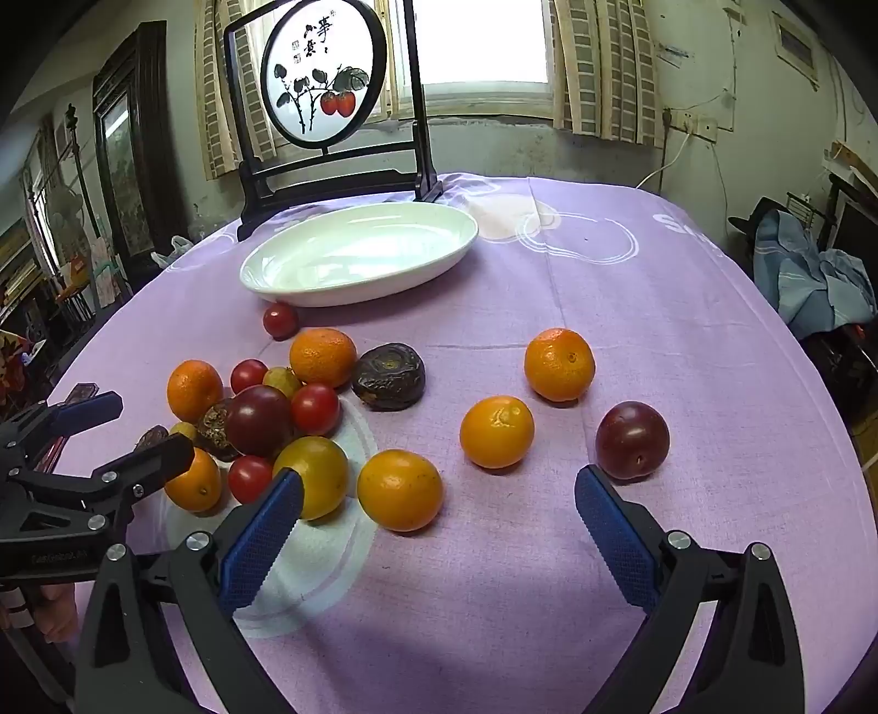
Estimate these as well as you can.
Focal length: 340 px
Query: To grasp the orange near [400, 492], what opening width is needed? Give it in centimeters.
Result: 3.7
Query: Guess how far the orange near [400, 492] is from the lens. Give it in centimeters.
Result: 12.9
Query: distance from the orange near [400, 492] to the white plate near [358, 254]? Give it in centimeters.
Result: 30.6
